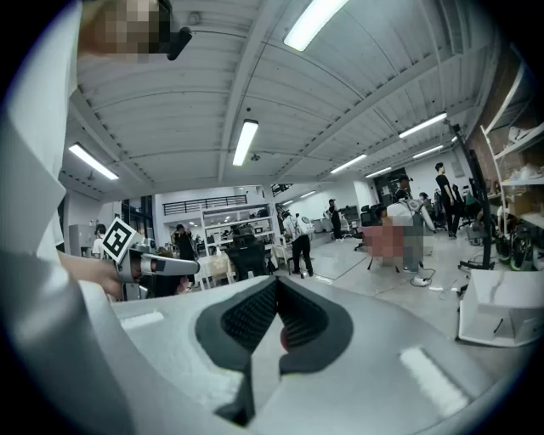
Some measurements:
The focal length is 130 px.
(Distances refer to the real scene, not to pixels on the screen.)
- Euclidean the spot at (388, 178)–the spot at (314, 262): 4.8 meters
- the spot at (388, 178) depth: 4.3 meters
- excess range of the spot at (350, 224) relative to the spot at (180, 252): 2.5 meters
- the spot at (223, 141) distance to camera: 1.9 meters
